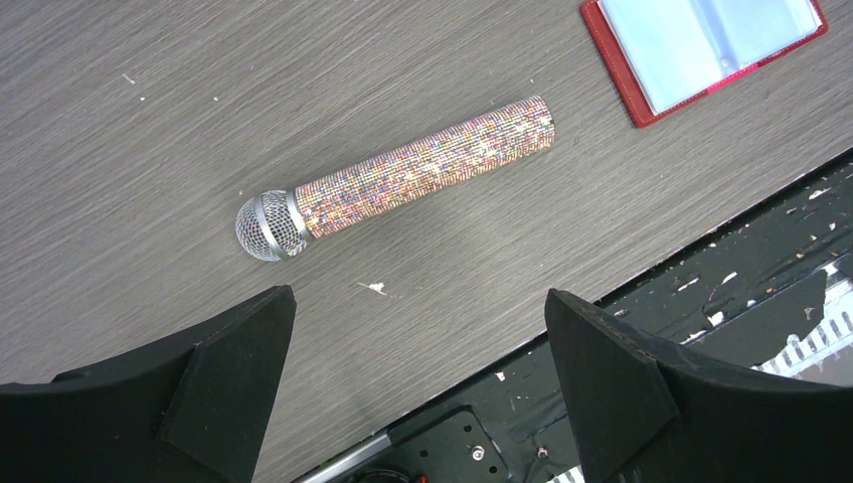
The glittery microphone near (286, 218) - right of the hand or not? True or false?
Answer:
false
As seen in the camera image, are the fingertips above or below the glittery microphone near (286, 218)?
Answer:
below
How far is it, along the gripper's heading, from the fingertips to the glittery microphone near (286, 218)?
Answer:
0.116 metres
